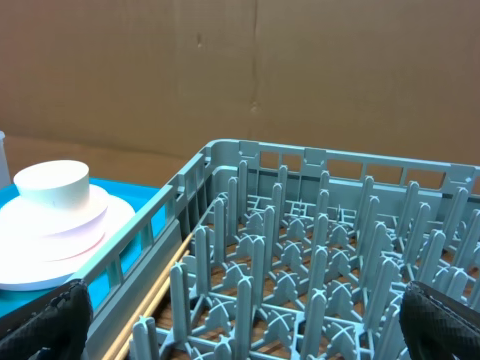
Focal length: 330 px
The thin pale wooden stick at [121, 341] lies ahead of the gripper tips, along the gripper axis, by 0.10 m.
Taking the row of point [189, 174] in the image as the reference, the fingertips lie below it.
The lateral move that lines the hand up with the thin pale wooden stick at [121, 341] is 0.10 m left.
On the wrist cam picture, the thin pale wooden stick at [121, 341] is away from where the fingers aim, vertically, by 0.15 m down.
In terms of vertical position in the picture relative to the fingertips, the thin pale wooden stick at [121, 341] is further down.
